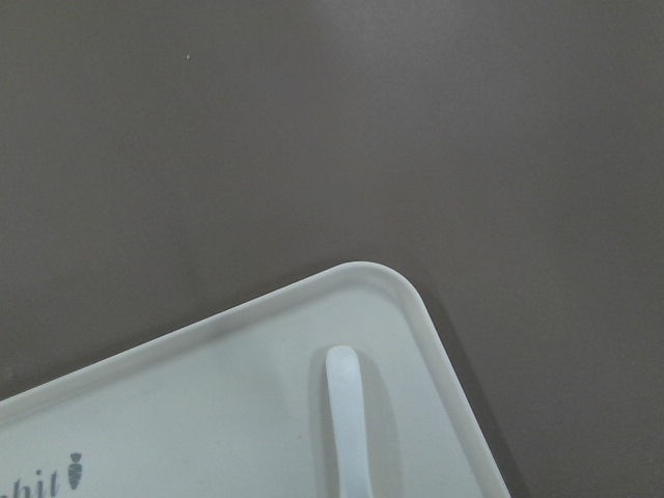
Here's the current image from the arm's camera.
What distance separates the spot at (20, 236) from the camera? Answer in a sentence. It's roughly 26.6 cm from the lens.
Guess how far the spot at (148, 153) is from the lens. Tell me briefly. Depth: 27.7 cm.
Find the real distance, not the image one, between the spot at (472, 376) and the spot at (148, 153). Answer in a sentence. It's about 21.8 cm.
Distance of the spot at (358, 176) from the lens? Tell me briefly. Around 27.6 cm.
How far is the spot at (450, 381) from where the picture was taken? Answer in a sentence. Its depth is about 25.1 cm.
